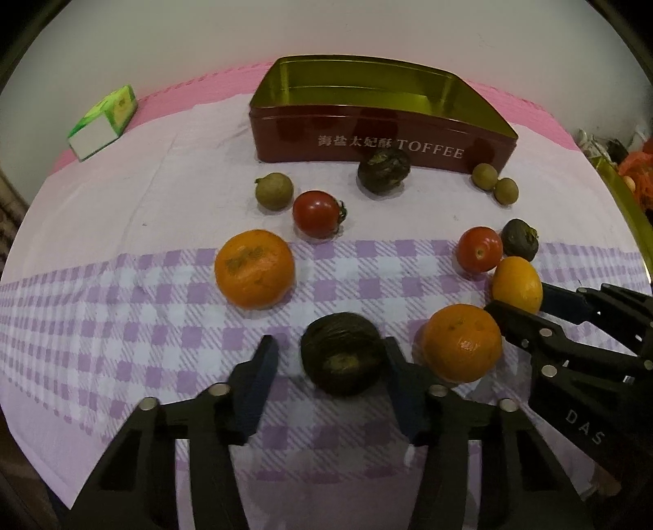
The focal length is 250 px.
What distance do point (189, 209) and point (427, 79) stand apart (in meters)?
0.332

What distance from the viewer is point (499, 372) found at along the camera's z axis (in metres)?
0.118

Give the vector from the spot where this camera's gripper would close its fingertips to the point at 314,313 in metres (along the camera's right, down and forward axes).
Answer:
(-0.007, -0.014, 0.005)

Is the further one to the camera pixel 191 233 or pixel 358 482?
pixel 191 233

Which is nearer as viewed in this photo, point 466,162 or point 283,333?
point 283,333

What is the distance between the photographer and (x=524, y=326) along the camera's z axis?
0.312 feet

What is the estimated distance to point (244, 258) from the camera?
0.116m

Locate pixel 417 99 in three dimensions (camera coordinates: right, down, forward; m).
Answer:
(0.122, -0.240, 0.263)

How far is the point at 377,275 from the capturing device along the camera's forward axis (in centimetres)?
14.7

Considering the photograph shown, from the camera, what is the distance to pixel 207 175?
0.186m

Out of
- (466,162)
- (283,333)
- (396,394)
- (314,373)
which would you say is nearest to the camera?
(396,394)

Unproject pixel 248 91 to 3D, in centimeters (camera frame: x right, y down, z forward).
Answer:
(-11.0, -25.9, 26.9)

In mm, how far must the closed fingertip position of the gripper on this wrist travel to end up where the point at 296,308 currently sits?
25

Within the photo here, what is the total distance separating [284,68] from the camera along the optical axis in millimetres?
229

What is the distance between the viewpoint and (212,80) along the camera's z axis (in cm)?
30.1

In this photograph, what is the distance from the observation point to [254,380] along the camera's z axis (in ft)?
0.273

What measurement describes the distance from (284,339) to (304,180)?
11.8 centimetres

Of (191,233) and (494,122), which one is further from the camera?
(494,122)

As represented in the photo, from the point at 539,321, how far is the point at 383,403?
0.090 m

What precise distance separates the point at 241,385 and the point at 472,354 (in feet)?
0.313

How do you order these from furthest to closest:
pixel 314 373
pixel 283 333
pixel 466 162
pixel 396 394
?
pixel 466 162 > pixel 283 333 > pixel 314 373 > pixel 396 394

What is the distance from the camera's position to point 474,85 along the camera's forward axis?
31.9 centimetres

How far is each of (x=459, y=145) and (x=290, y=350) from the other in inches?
7.83

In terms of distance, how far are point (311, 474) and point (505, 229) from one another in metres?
0.200

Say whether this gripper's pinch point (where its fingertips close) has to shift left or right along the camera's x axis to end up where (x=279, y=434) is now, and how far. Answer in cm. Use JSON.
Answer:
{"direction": "left", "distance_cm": 2.4}

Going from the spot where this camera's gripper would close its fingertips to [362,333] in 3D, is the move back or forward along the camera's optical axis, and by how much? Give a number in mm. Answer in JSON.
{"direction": "back", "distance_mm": 23}

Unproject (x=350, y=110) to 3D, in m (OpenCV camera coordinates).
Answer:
(0.016, -0.115, 0.147)
